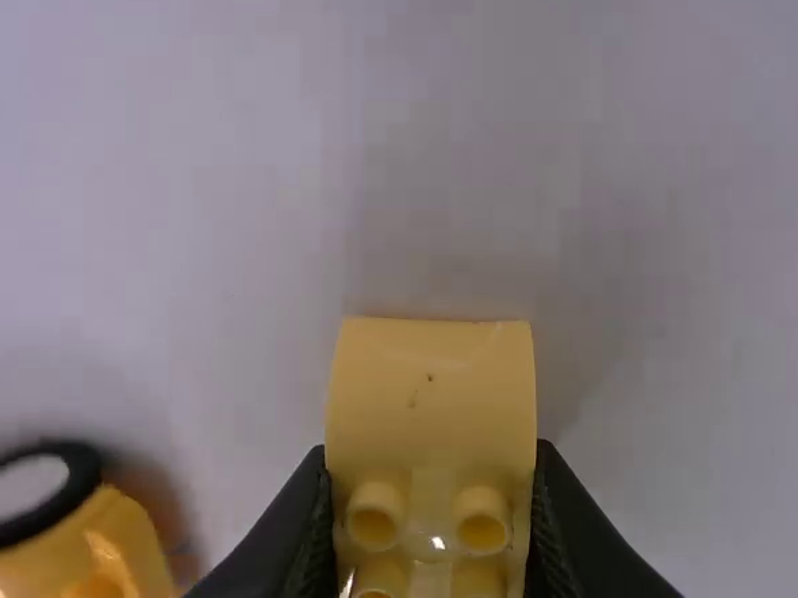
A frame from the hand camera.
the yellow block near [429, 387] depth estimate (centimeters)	8.0
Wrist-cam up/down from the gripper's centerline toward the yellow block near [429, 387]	up
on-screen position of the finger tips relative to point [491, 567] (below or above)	above
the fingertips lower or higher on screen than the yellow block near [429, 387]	lower
